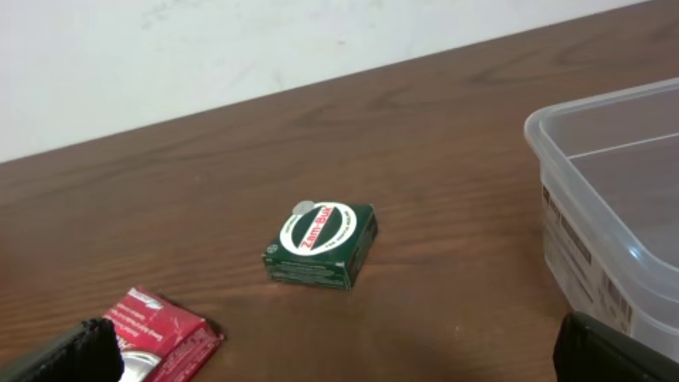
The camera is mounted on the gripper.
Operator: Is the width of the small green box near (320, 245) shorter than 10cm? (Y/N)
Robot: Y
Operator: Relative to the red packet, is the small green box near (320, 245) on the left or the right in the image?
Robot: right
Operator: quick one: in the image, would the red packet go down or up to get to the small green box near (320, 245)?
Robot: up
